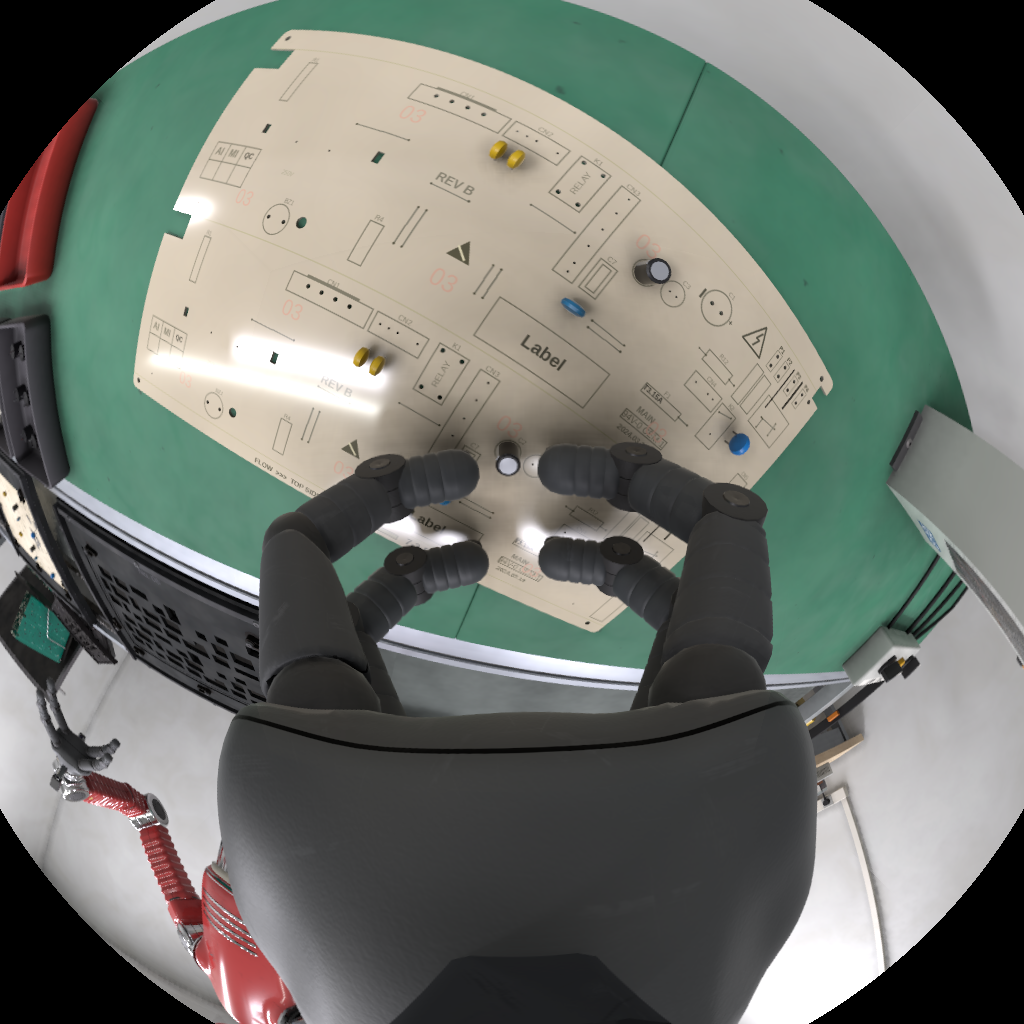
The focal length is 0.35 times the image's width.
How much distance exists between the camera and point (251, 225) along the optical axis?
0.070m

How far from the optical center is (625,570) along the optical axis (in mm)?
113

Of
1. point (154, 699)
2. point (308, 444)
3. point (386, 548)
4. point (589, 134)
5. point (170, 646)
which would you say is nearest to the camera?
point (589, 134)

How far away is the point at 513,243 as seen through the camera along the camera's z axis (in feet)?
0.277

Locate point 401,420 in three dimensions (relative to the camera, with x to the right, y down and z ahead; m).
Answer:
(-0.038, -0.031, 0.115)

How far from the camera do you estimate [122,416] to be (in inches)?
3.96

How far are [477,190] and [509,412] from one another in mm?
74

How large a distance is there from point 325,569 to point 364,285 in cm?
8.6

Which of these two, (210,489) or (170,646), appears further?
(170,646)

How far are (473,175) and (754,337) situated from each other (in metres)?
0.108

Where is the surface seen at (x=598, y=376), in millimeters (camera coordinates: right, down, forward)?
(28, -44, 108)

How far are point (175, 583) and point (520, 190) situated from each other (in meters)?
0.301

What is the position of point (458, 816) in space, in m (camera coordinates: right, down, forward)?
(-0.005, 0.026, 0.022)

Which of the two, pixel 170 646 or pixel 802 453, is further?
pixel 170 646

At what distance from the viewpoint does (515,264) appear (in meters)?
0.088

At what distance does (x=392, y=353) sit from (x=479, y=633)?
140 millimetres

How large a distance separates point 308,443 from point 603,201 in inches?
5.15

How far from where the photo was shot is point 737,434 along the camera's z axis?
0.113 meters

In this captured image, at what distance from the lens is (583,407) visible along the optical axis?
11.4 cm

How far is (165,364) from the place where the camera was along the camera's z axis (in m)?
0.091

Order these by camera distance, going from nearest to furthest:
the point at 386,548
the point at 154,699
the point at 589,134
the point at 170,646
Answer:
the point at 589,134 < the point at 386,548 < the point at 170,646 < the point at 154,699

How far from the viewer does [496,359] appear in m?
0.105

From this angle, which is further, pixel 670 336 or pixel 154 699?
pixel 154 699
